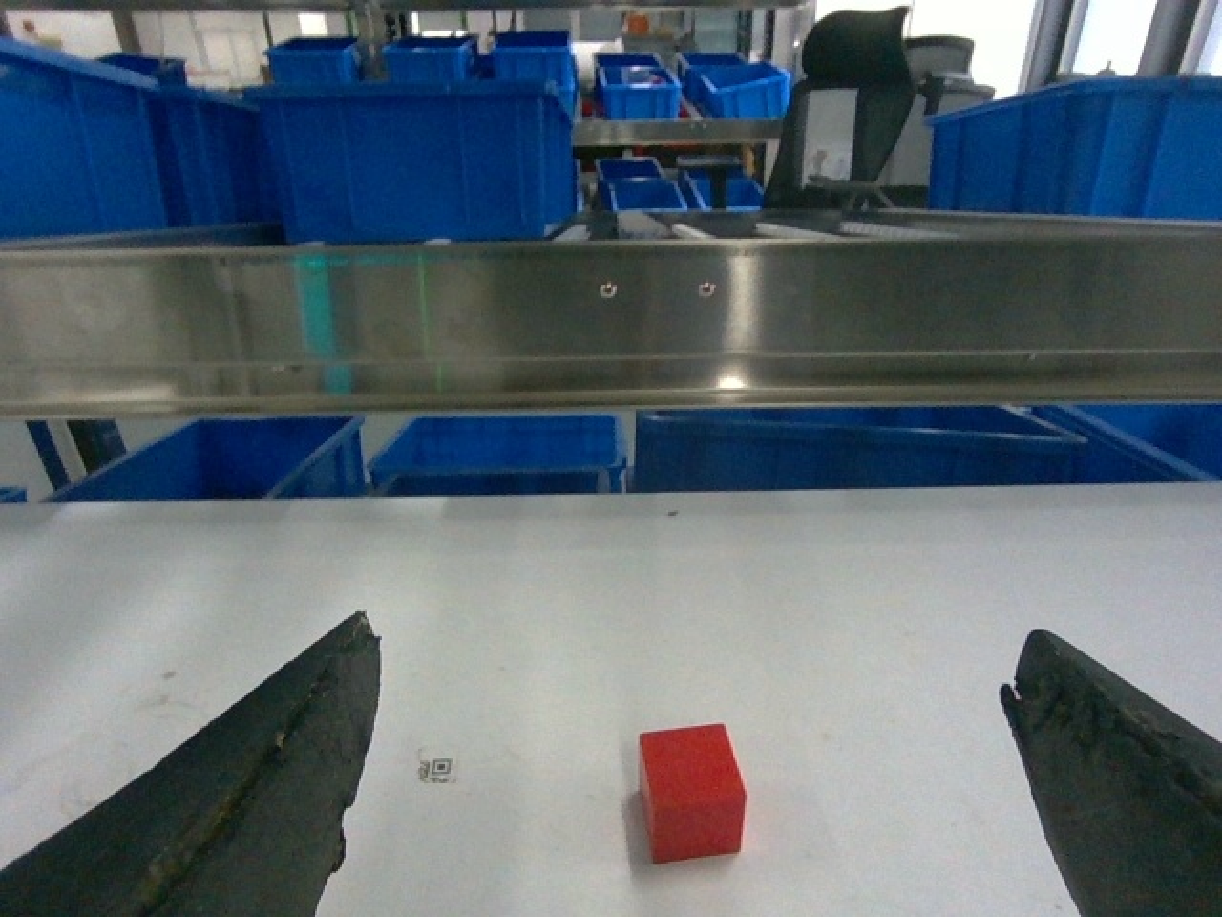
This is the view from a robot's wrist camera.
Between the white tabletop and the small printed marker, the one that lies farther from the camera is the white tabletop.
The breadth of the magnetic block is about 1.5 inches.
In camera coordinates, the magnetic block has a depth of 11.1 inches.
